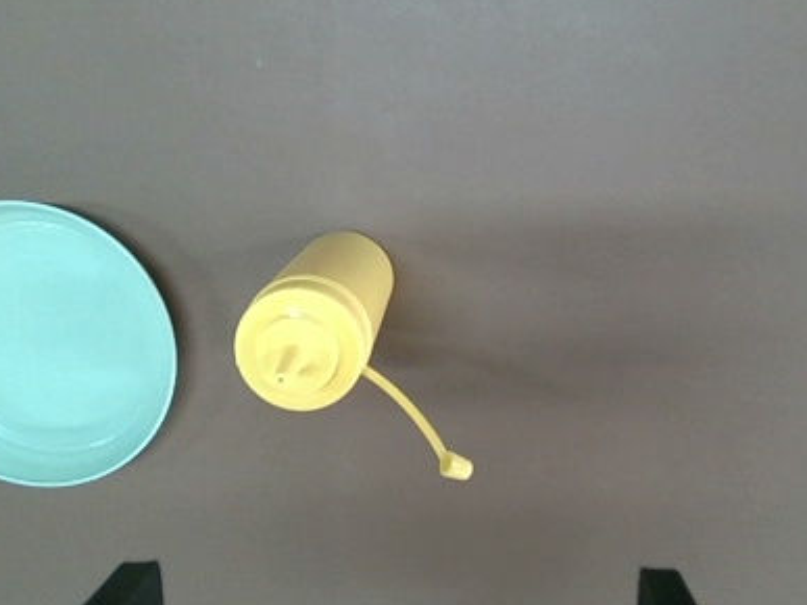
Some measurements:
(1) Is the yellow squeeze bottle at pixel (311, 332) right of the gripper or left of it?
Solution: left
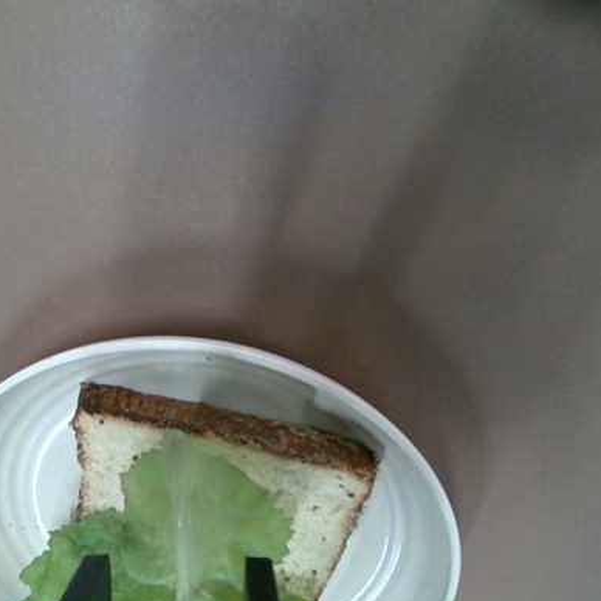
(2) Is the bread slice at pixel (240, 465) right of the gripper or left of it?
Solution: right
